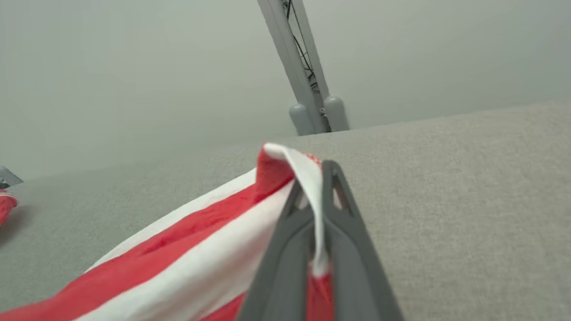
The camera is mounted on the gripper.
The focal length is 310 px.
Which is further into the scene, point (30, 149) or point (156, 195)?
Point (30, 149) is the farther one.

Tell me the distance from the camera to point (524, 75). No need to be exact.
504 millimetres, roughly.

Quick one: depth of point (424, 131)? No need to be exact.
Maybe 300 millimetres.

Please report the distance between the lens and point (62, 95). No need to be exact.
I'd say 758 millimetres.

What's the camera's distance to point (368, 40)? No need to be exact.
Looks like 531 millimetres.

